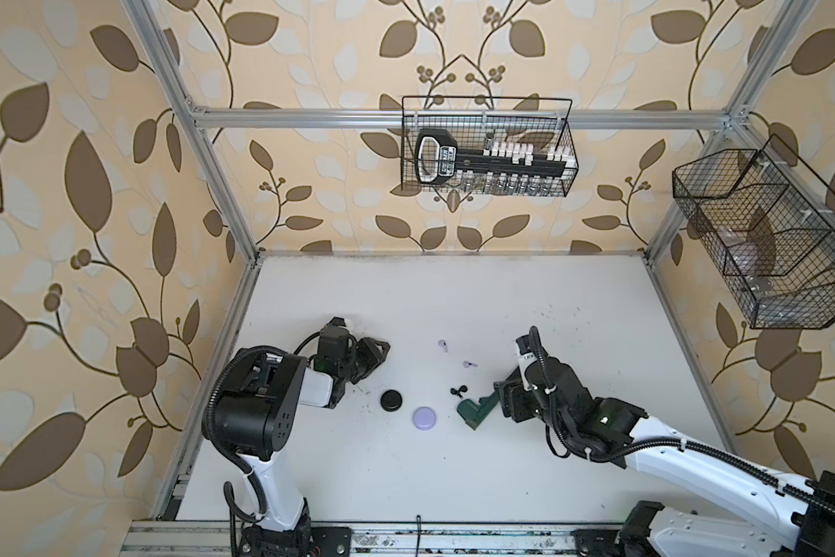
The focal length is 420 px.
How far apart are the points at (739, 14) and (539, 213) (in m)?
0.55
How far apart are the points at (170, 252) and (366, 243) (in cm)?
50.0
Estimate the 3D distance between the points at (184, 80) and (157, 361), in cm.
59.1
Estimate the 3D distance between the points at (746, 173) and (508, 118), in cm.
49.5
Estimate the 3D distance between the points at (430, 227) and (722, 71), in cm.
73.3
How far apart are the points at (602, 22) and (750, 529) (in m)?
0.86
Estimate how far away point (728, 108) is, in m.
0.92
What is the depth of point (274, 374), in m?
0.58
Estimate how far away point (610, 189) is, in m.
1.09
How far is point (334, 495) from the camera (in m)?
0.87
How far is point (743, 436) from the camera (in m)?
0.92
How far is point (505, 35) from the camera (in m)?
0.82
